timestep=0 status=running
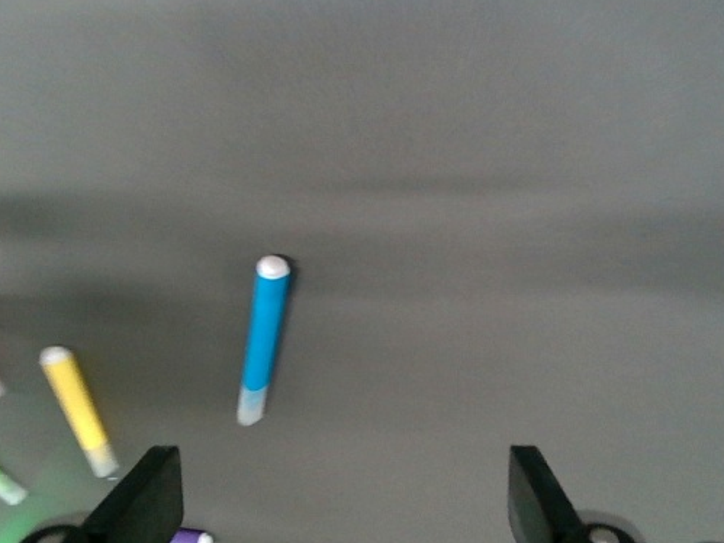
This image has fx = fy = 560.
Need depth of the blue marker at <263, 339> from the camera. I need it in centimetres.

31.7 cm

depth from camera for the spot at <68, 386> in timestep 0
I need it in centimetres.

39.3 cm

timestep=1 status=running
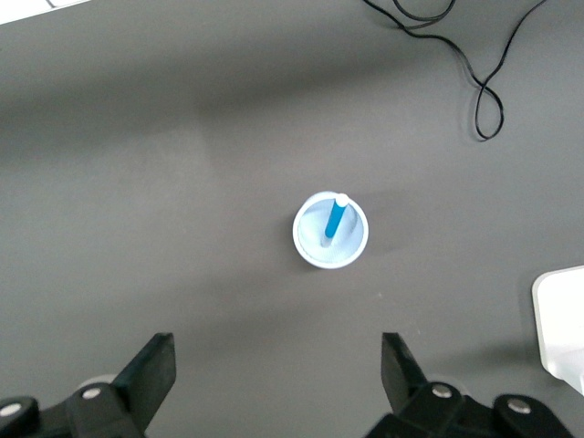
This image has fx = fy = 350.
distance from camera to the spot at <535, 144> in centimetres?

50.3 cm

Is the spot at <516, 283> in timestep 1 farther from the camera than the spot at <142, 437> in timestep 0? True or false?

True

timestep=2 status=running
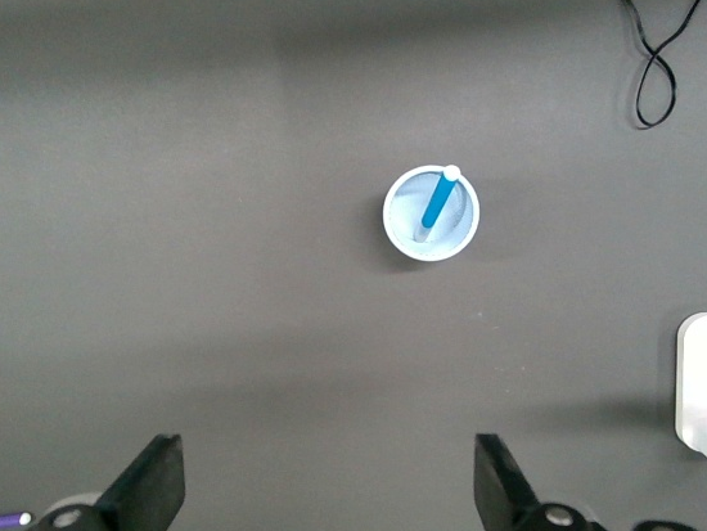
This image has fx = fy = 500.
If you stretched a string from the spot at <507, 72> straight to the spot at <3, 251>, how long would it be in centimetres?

63.2 cm

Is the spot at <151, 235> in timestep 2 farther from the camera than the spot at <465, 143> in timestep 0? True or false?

True

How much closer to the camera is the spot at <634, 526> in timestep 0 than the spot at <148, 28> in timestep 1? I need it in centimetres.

13.9 cm

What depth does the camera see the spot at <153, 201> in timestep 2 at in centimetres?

58.6 cm

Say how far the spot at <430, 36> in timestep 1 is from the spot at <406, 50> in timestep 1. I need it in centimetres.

3.6 cm

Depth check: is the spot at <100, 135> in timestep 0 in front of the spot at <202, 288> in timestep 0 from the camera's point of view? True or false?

True

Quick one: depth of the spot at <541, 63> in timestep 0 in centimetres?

20.8 cm

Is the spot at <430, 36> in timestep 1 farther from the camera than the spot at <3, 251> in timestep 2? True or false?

False

